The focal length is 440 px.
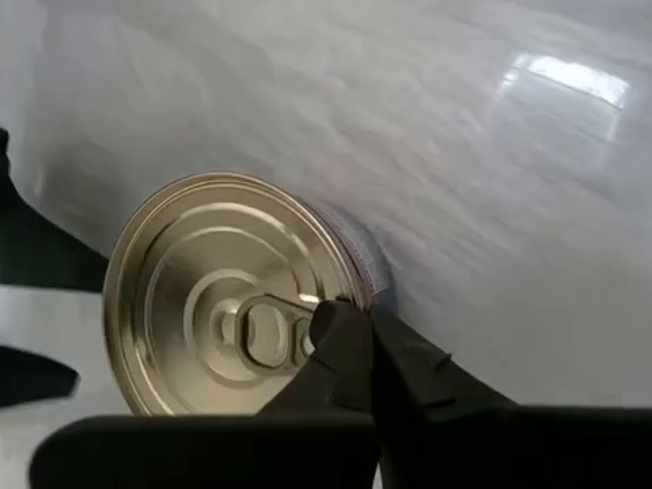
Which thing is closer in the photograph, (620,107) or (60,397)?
(620,107)

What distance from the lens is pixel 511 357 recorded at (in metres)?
0.131

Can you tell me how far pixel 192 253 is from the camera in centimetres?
13.0

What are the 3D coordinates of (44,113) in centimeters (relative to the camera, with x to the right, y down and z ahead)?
(-15.5, -7.2, 23.8)

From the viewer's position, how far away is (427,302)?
143mm

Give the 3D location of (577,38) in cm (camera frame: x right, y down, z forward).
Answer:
(6.9, -5.6, 11.9)

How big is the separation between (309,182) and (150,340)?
0.076 m

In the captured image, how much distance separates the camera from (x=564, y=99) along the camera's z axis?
12.1cm

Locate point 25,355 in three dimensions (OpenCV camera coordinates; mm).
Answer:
(-99, 36, 142)

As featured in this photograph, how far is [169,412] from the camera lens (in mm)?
129

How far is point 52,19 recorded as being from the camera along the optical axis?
0.753 feet

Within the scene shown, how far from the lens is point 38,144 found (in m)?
0.242

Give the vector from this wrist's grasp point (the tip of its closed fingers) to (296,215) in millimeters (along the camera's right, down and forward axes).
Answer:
(-18, -26, 6)

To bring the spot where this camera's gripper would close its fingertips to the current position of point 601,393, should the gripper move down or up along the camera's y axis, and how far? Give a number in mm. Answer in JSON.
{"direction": "down", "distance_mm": 23}

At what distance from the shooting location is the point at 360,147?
0.151m

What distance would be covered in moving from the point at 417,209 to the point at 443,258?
0.058 ft

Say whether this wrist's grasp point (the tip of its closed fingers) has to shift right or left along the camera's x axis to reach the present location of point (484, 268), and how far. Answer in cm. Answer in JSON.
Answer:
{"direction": "right", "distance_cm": 3.8}

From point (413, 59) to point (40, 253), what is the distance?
177mm

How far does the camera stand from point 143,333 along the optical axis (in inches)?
5.32

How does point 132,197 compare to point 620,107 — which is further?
point 132,197

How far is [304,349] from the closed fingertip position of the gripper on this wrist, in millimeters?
20

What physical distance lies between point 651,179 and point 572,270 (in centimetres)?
3.0

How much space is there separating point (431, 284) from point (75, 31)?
8.54 inches

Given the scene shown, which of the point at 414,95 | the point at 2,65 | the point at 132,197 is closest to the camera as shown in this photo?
the point at 414,95

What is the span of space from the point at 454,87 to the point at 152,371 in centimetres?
12.7

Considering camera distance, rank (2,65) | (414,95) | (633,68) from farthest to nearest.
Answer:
(2,65), (414,95), (633,68)

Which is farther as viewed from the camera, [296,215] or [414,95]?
[414,95]
